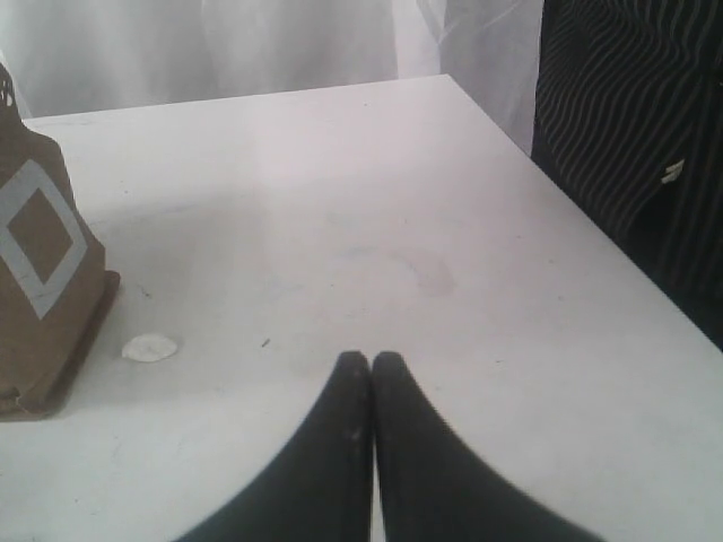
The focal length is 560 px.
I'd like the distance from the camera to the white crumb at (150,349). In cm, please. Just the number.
35.0
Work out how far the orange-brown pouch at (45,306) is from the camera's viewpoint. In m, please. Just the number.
0.311
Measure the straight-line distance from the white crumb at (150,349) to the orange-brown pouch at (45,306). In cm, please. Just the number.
6.6
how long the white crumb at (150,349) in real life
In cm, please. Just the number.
3.5
